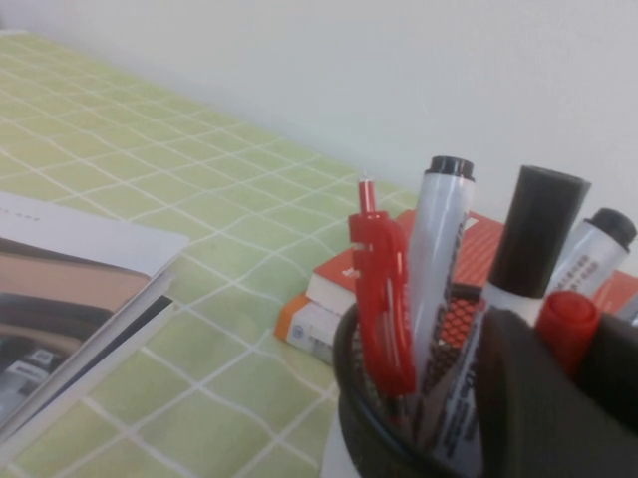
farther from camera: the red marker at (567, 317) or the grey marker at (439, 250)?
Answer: grey marker
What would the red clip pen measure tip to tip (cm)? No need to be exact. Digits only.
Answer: 5
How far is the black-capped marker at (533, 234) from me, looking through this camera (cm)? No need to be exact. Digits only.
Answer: 15
